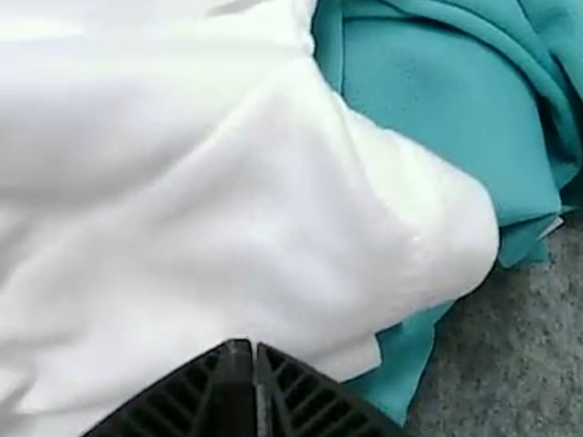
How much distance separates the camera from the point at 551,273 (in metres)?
0.243

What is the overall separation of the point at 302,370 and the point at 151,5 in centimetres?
7.4

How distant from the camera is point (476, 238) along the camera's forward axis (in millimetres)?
122

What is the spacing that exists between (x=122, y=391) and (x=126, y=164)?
46 mm

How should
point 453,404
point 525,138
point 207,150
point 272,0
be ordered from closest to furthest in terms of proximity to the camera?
point 207,150 < point 272,0 < point 525,138 < point 453,404

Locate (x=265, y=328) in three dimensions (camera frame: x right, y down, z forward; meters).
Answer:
(-0.005, 0.019, 0.128)

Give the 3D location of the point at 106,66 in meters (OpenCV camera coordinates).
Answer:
(-0.027, -0.023, 0.109)

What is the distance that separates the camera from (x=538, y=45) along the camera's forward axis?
0.173 meters

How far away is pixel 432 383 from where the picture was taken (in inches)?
8.63

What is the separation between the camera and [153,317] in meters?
0.132

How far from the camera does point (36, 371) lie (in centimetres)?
13.6

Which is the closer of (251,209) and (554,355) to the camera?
(251,209)

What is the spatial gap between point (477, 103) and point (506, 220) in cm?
2.7

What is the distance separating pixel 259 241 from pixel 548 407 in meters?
0.148

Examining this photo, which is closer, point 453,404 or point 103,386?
point 103,386

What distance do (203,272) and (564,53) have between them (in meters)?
0.104

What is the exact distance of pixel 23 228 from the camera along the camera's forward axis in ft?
0.413

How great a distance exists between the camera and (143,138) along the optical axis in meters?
0.112

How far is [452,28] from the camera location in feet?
0.545

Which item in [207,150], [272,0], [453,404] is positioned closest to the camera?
[207,150]

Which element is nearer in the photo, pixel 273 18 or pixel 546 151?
pixel 273 18

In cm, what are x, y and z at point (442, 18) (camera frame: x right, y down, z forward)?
(3.3, -4.4, 16.4)

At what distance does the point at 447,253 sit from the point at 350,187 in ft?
0.066
